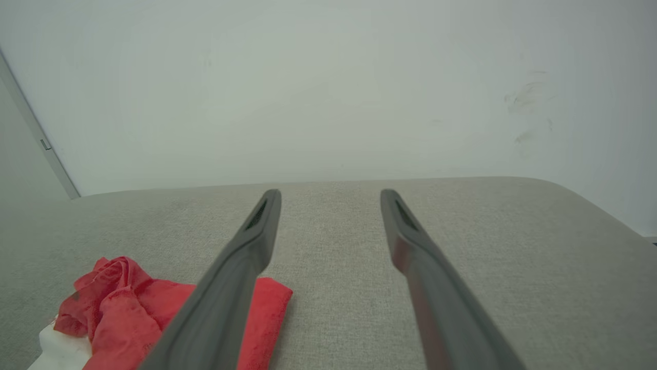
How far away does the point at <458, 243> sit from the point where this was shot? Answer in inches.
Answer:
11.7 inches
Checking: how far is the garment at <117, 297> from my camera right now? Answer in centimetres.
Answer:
21.3 centimetres
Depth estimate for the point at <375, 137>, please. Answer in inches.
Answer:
25.0 inches
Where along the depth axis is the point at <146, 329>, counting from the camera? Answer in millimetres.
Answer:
191 millimetres
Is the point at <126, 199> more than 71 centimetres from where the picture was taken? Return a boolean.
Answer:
false
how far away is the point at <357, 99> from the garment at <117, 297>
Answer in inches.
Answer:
21.8 inches
